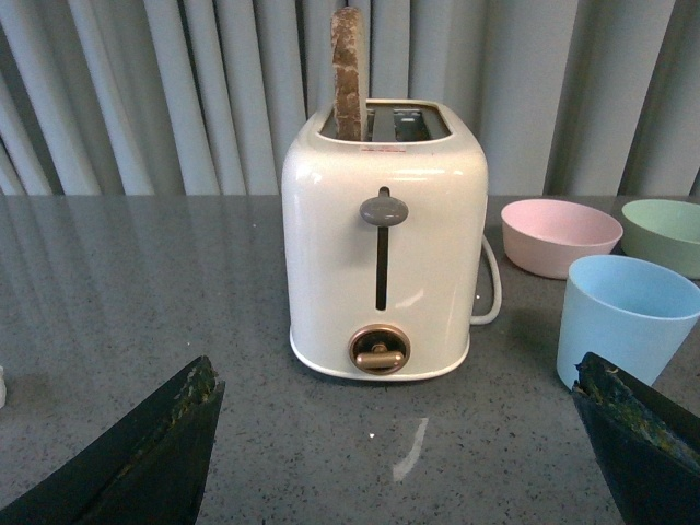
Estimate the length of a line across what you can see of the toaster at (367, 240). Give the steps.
Physical span: about 11.7 cm
Edge pixels: (284, 240), (480, 240)
Apparent span = 480 - 284 = 196 px
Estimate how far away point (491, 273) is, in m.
0.431
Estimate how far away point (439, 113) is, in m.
0.341
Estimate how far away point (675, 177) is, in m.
0.622
